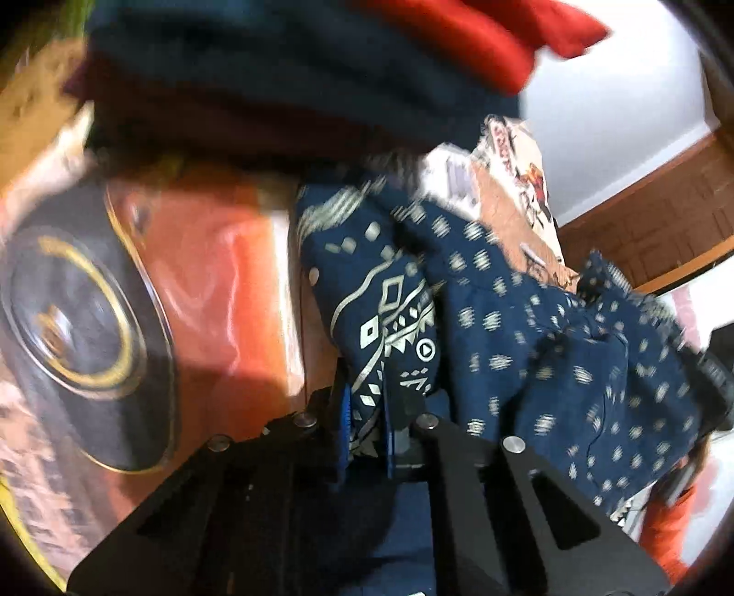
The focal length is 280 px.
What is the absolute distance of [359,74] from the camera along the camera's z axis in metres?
0.094

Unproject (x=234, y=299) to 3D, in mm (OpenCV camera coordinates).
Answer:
(-74, 2, 143)

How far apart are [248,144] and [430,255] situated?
0.397ft

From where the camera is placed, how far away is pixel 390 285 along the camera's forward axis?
13.6cm

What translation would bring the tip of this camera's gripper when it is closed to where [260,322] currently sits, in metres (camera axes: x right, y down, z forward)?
(-0.059, -0.020, 0.016)

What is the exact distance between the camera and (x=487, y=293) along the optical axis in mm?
153

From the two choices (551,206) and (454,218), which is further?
(551,206)

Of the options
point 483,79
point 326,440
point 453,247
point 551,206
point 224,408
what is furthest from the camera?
point 551,206

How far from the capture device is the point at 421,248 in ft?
0.507

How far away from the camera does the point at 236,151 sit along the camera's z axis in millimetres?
138

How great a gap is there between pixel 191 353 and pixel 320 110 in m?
0.138

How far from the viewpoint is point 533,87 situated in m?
0.955

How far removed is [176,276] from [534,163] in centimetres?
76.4

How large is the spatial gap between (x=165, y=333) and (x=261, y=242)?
0.078 metres

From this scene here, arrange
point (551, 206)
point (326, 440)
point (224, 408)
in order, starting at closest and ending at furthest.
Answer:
point (326, 440) < point (224, 408) < point (551, 206)

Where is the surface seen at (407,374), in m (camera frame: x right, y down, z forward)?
(0.018, 0.037, 0.127)

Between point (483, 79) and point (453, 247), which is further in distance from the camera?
point (453, 247)

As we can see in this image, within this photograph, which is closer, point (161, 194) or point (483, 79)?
point (483, 79)

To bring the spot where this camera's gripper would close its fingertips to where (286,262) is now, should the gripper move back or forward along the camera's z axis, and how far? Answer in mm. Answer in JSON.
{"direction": "forward", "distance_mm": 31}

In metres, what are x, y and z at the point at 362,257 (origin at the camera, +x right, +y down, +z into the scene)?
(-0.003, -0.019, 0.140)

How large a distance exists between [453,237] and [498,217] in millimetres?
147

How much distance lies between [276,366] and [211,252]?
0.074 m

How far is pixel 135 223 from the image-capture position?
0.111m

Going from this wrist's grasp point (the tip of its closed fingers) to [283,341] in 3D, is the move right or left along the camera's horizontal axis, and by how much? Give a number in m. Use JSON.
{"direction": "left", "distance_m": 0.047}

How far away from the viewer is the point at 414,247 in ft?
0.515

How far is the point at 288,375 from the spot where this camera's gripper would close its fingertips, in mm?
48

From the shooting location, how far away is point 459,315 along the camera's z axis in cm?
14.1
